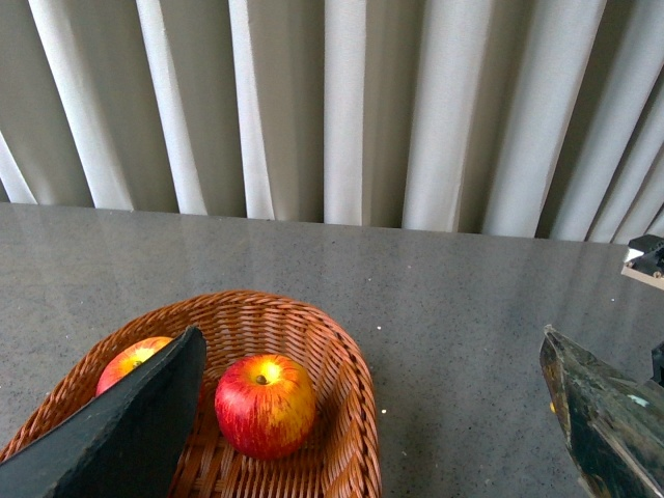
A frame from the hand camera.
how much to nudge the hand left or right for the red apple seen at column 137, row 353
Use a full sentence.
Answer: In the left-right direction, the red apple seen at column 137, row 353 is displaced from the claw by 16.3 cm left.
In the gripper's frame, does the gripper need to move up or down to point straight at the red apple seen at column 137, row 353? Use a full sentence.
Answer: In the gripper's frame, pointing straight at the red apple seen at column 137, row 353 requires the gripper to move down.
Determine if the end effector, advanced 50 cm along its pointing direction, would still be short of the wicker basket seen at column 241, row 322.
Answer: nope
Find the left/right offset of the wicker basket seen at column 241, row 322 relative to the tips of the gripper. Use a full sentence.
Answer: The arm's lateral step to align the jaws with the wicker basket seen at column 241, row 322 is 9.7 cm left.
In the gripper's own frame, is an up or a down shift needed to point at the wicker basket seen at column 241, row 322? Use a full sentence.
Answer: For pointing at the wicker basket seen at column 241, row 322, the required vertical shift in the gripper's frame is down.
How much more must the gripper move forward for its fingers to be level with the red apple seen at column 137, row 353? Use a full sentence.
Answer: In the pointing direction, the distance still to close between the jaws and the red apple seen at column 137, row 353 is 16.7 cm.
